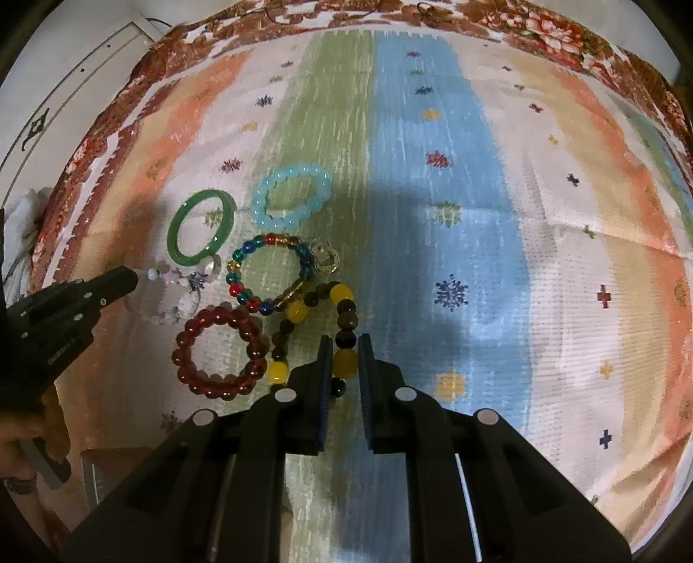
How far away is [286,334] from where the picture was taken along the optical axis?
0.17 m

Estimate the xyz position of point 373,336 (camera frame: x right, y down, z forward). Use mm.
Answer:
(16, 34, 159)

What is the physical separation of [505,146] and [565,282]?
0.14 meters

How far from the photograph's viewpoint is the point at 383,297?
0.546 ft

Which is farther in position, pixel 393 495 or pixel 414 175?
pixel 414 175

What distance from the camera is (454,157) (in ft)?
0.64

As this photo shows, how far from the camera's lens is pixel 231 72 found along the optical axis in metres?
0.31

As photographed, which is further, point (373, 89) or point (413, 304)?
point (373, 89)

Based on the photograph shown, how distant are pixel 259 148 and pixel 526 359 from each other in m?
0.29

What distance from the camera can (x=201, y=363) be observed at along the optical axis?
6.50 inches

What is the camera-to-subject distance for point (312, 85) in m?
0.26

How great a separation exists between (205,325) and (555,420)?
0.26 metres

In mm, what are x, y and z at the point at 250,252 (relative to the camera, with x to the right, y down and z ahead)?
(-72, -21, 189)

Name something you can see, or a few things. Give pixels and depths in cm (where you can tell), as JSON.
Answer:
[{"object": "red bracelet", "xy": [221, 351]}, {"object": "light-blue bracelet", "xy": [292, 199]}, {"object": "multicolour bracelet", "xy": [269, 272]}, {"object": "pale clear-bead bracelet", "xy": [173, 298]}, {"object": "yellow-and-brown bracelet", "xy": [341, 310]}, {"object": "striped cloth", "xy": [433, 173], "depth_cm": 19.3}]

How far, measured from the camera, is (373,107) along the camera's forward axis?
0.23m

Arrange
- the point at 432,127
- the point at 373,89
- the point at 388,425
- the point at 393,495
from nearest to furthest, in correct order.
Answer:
the point at 388,425, the point at 393,495, the point at 432,127, the point at 373,89

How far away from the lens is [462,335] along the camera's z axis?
151 mm

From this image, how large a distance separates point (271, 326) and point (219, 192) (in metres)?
0.14
